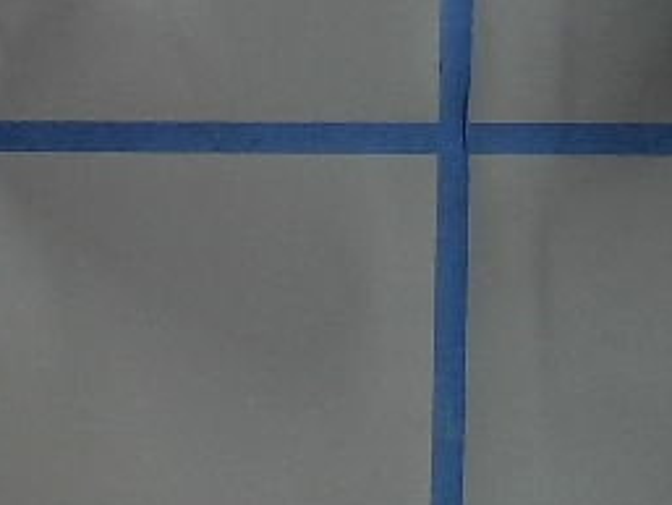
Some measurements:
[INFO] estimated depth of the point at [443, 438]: 38 centimetres
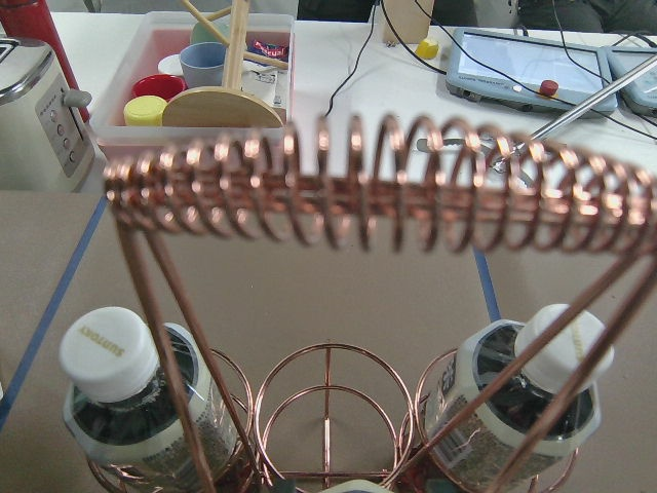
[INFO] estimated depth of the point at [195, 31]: 75 centimetres
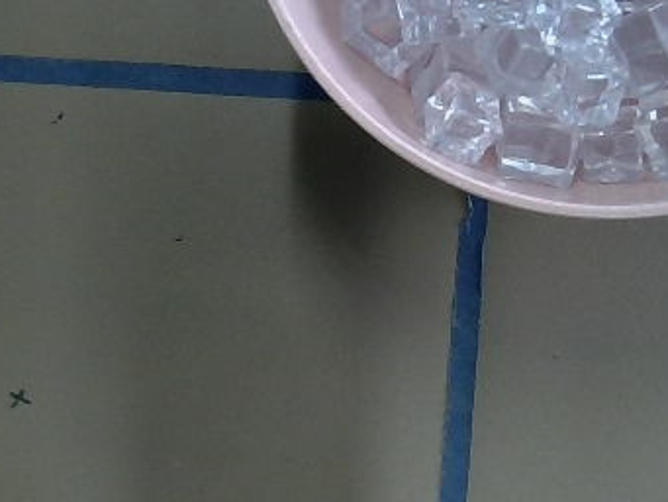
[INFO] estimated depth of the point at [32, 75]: 36 centimetres
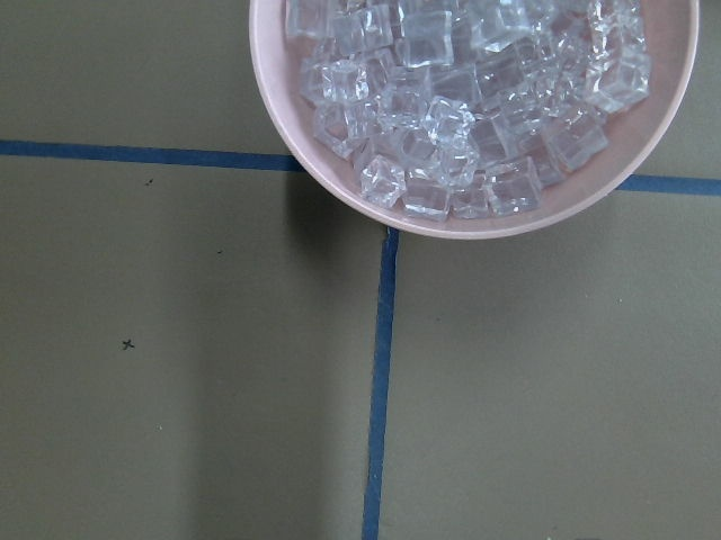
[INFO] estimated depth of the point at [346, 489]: 34 centimetres
